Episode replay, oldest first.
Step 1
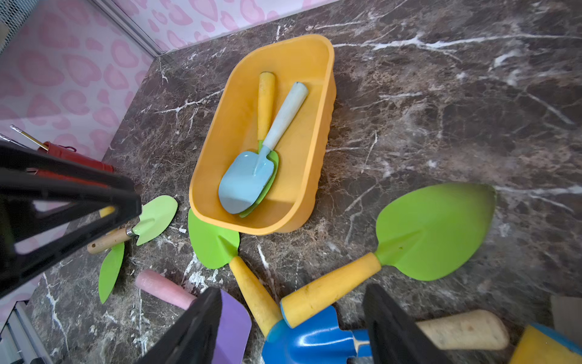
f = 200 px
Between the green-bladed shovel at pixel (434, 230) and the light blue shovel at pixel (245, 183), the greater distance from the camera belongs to the light blue shovel.
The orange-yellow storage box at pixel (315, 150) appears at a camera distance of 206 mm.
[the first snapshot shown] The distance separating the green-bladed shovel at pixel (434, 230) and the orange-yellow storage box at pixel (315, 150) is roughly 131 mm.
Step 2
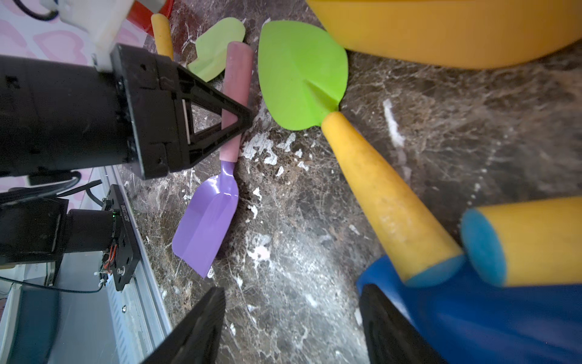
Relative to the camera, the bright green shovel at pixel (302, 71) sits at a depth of 156 mm.
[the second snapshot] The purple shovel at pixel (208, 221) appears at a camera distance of 196 mm.
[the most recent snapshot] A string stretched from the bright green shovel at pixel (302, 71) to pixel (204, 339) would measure 161 mm.
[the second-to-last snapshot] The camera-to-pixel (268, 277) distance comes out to 250 mm.
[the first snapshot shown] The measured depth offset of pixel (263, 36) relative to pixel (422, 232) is 231 mm.
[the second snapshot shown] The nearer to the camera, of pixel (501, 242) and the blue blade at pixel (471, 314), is pixel (501, 242).
